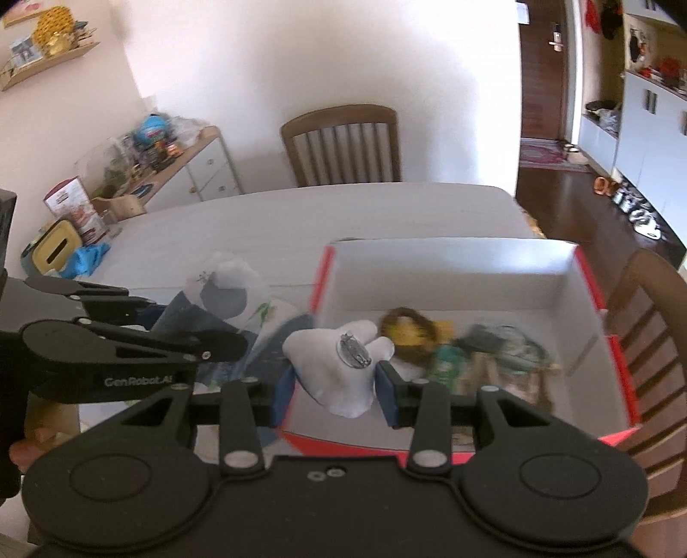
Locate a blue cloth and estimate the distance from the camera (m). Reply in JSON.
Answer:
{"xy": [87, 259], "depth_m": 0.651}

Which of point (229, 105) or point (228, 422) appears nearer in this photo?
point (228, 422)

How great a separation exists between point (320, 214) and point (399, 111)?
785mm

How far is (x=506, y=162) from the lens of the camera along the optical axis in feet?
3.72

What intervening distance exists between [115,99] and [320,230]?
1222 mm

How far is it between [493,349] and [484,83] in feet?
3.68

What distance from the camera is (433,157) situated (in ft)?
3.90

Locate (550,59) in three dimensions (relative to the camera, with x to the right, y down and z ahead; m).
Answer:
(1.789, -1.977, 1.679)

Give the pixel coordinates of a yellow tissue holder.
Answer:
(56, 253)

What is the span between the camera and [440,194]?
56.0 centimetres

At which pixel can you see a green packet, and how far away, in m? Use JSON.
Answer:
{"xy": [446, 365], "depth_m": 0.284}

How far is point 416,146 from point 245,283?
1.20 m

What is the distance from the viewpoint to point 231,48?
0.92 m

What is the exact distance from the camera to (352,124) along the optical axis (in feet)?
3.58

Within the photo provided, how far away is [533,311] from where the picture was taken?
34.3cm

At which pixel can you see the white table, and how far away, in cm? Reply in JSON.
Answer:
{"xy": [300, 214], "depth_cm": 59.8}

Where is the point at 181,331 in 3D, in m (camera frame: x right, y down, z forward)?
(-0.087, 0.021, 0.163)

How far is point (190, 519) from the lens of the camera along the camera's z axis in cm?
3.8

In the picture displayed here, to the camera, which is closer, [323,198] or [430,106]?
[323,198]

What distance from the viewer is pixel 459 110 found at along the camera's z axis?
3.348 feet

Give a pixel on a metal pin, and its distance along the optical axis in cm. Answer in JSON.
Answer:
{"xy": [354, 350], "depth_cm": 13.1}

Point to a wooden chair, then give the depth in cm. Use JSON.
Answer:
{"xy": [343, 145], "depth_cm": 116.1}

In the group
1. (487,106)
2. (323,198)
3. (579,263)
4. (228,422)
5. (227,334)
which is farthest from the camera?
(487,106)
